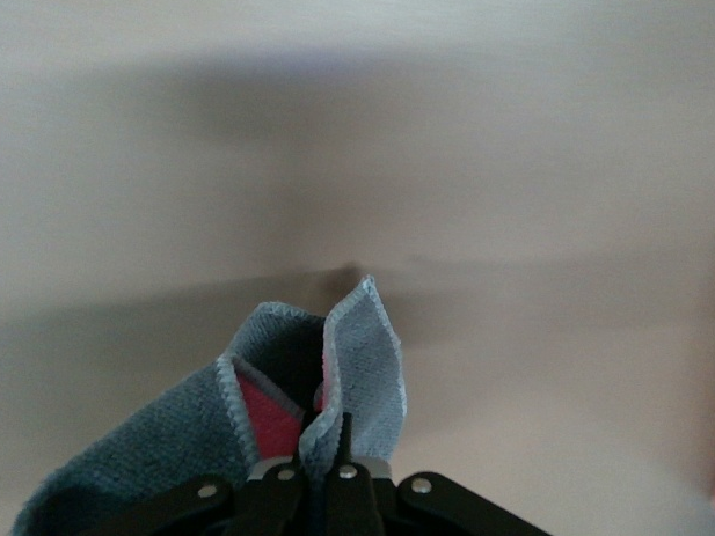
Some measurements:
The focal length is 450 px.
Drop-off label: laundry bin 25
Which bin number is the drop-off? Bin 25
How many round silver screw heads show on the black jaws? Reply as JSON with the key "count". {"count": 4}
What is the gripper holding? The gripper is holding a blue-grey cloth with some red showing.
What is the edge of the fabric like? Pale stitched border
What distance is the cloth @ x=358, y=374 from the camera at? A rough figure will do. about 6 inches
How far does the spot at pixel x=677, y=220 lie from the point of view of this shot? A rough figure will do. about 7 inches
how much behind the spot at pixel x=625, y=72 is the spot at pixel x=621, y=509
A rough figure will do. about 4 inches
